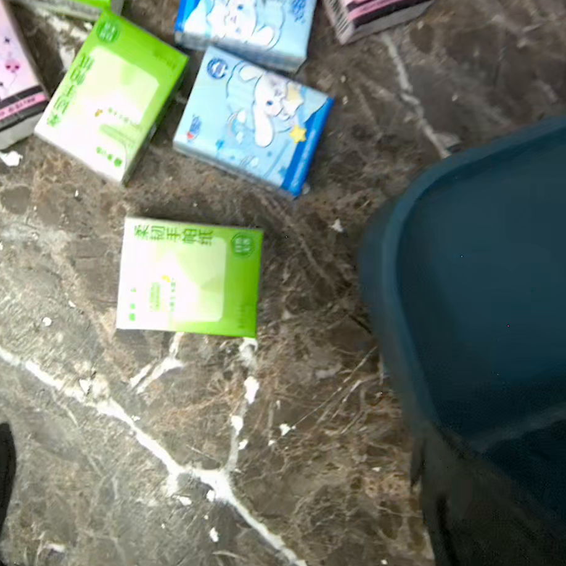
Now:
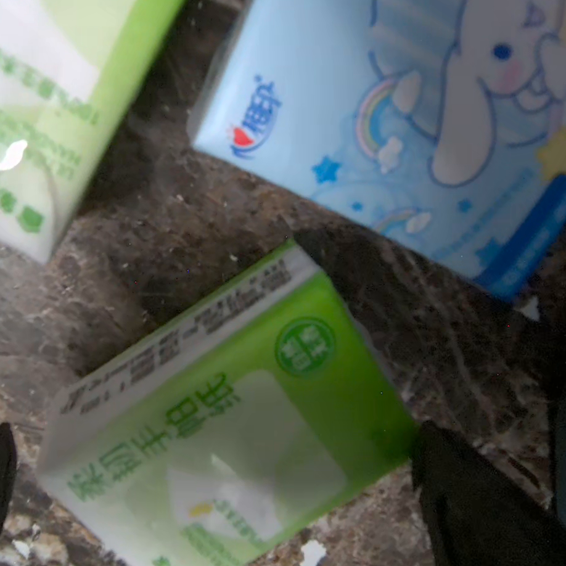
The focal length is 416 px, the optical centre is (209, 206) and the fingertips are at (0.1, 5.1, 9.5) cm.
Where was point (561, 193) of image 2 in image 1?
[302, 148]
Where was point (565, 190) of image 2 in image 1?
[303, 147]
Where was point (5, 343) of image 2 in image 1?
[89, 251]
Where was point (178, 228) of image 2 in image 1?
[170, 191]
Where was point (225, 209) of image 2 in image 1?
[190, 182]
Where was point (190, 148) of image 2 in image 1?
[173, 151]
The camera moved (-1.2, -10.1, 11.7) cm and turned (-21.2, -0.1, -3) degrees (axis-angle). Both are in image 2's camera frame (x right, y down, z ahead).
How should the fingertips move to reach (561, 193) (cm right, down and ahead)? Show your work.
In image 1: (302, 148)
Lens distortion: small
Corrected for the turn = (302, 148) rotated by (21.2, 0.1, 3) degrees = (323, -20)
Parallax in x = 323 − 561 = -238 px
Pixels from centre = 323 − 209 = 114 px
Depth = (focal length × move right − pixels from centre × move ahead) / parallax = (416 × (-1.2) − 114 × 11.7) / (-238) = (-499.2 − 1333.8) / (-238) = -1833 / (-238) = 7.7 cm
Right of the camera = (x − centre x) × depth / focal length = (561 − 209) × 7.7 / 416 = 6.5 cm
Down from the camera = (y − centre y) × depth / focal length = (193 − 206) × 7.7 / 416 = -0.2 cm
Offset = (right, down, depth) − fingertips = (6.5, -0.2, 7.7) − (0.1, 5.1, 9.5) = (6.4, -5.3, -1.8) cm
Between the fingers? no
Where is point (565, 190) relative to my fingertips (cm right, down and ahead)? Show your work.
In image 1: (303, 147)
Lens distortion: small
Corrected for the turn = (303, 147) rotated by (21.2, 0.1, 3) degrees = (324, -21)
Parallax in x = 324 − 565 = -241 px
Pixels from centre = 324 − 209 = 115 px
Depth = (focal length × move right − pixels from centre × move ahead) / parallax = (416 × (-1.2) − 115 × 11.7) / (-241) = (-499.2 − 1345.5) / (-241) = -1844.7 / (-241) = 7.7 cm
Right of the camera = (x − centre x) × depth / focal length = (565 − 209) × 7.7 / 416 = 6.6 cm
Down from the camera = (y − centre y) × depth / focal length = (190 − 206) × 7.7 / 416 = -0.3 cm
Offset = (right, down, depth) − fingertips = (6.6, -0.3, 7.7) − (0.1, 5.1, 9.5) = (6.5, -5.4, -1.8) cm
Between the fingers? no
